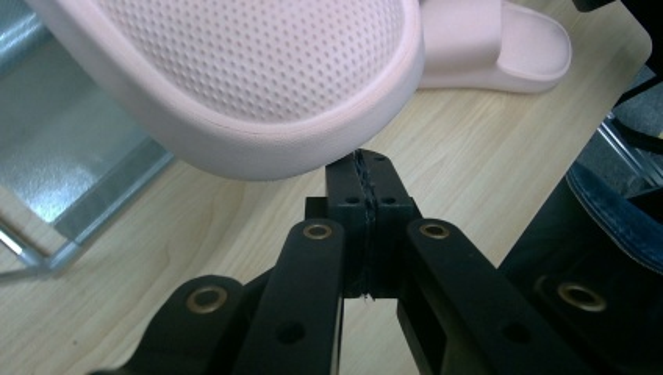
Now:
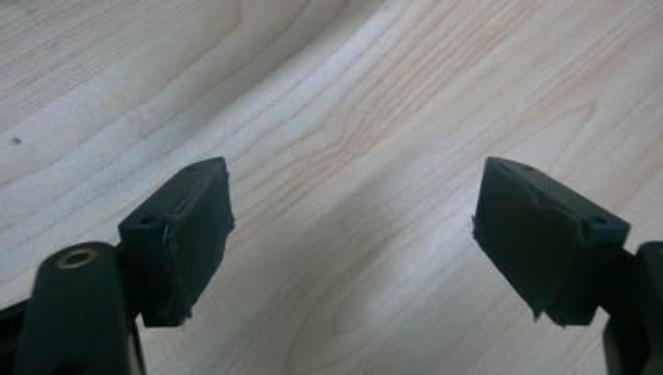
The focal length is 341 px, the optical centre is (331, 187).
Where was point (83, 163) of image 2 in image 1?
[106, 346]
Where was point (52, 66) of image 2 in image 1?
[83, 304]
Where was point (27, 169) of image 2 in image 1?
[82, 354]
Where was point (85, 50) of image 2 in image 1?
[97, 292]
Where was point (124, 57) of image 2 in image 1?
[116, 291]
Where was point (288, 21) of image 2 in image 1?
[192, 255]
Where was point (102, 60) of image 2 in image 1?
[106, 295]
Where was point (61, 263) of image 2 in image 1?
on the gripper
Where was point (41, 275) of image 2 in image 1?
on the gripper
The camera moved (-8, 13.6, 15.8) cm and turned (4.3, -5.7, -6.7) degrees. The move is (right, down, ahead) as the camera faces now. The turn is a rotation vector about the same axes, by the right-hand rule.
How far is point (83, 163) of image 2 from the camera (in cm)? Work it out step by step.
Same point in image 1: (106, 346)
Lens distortion: small
Without the rotation = (106, 346) rotated by (-4.3, 5.7, 6.7) degrees = (128, 342)
Disparity in y = 342 - 163 = 179 px
Pixels from centre = 342 - 187 = 155 px
Depth = (focal length · move down - pixels from centre · move ahead) / disparity = (341 · 13.6 - 155 · 15.8) / 179 = (4637.6 - 2449) / 179 = 2188.6 / 179 = 12.2 cm
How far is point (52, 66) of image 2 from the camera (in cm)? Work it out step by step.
Same point in image 1: (83, 304)
Lens distortion: small
Without the rotation = (83, 304) rotated by (-4.3, 5.7, 6.7) degrees = (114, 298)
Disparity in y = 298 - 66 = 232 px
Pixels from centre = 298 - 187 = 111 px
Depth = (focal length · move down - pixels from centre · move ahead) / disparity = (341 · 13.6 - 111 · 15.8) / 232 = (4637.6 - 1753.8) / 232 = 2883.8 / 232 = 12.4 cm
